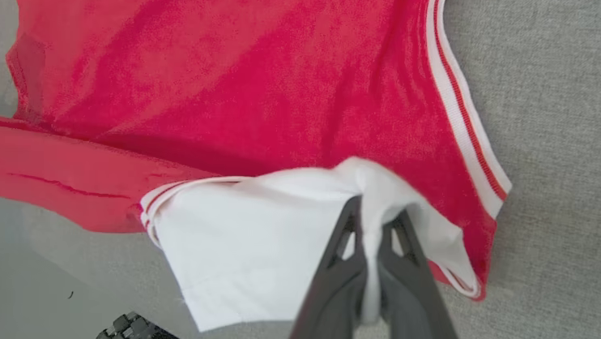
How far is the surface at column 543, row 255 from me, looking through this camera? (Unit: centimeters) Return JSON. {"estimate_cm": 16.1}
Estimate depth: the surface at column 292, row 156. (Unit: centimeters) Return JSON. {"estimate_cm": 22.4}
Depth ordering question: the surface at column 278, row 103 in front of the surface at column 543, row 23 relative to the camera? Return JSON. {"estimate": false}
Can you tell how far the surface at column 300, row 122 is from the camera? (Unit: centimeters) Return JSON. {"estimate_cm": 22.0}
